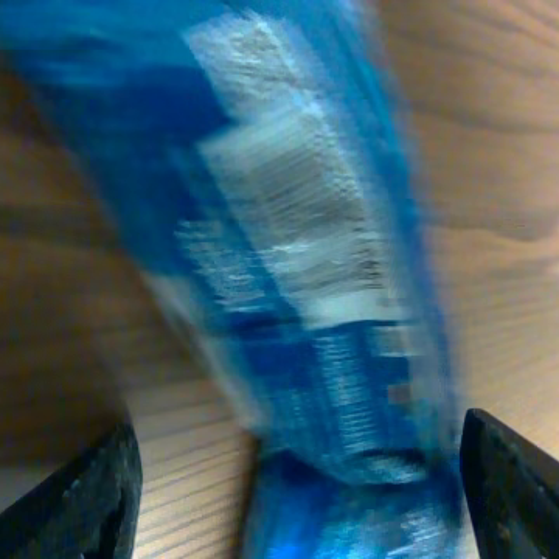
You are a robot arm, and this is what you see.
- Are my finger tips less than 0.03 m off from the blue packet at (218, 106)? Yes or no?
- No
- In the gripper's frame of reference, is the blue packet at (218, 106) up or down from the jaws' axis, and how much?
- Up 0.063 m
